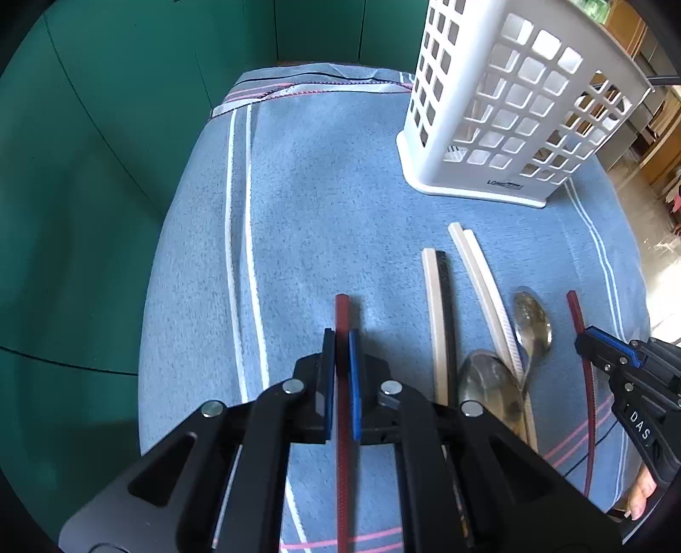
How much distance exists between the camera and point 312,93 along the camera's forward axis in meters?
0.197

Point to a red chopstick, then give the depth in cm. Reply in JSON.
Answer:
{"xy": [341, 310], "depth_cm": 13.4}

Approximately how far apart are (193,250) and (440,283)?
0.493 ft

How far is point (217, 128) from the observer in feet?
0.592

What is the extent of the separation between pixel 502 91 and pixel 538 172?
0.083 meters

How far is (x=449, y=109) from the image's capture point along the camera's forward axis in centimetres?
10.6

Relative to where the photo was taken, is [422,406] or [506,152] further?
[506,152]

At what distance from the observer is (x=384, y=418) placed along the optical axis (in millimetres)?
68

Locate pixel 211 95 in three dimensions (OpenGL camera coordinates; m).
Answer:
(-0.385, 0.519, -0.579)

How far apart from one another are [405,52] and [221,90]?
952 millimetres

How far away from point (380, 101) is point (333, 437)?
253mm

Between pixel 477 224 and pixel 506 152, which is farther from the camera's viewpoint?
pixel 477 224

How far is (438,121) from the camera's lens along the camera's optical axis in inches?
4.62

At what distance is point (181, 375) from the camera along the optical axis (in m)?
0.117

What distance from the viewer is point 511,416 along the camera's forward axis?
0.104 metres

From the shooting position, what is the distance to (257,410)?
2.53 inches

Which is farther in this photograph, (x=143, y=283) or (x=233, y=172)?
(x=143, y=283)

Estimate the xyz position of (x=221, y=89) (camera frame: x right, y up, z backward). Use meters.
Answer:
(-0.381, 0.580, -0.628)
